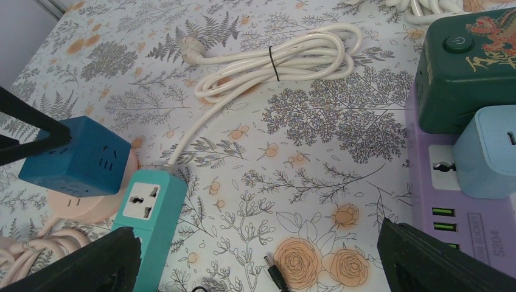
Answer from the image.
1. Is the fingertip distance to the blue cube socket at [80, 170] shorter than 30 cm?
yes
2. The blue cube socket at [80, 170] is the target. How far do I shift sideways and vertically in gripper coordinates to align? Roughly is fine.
0.16 m left and 0.04 m down
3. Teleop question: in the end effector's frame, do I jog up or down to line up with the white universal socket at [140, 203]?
down
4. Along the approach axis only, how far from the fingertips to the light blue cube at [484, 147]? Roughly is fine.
roughly 0.06 m
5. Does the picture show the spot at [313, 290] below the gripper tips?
yes
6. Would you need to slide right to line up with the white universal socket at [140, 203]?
no
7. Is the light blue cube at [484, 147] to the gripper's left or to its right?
right
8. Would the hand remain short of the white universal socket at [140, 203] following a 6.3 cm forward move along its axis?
yes
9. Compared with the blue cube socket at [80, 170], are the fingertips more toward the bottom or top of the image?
bottom
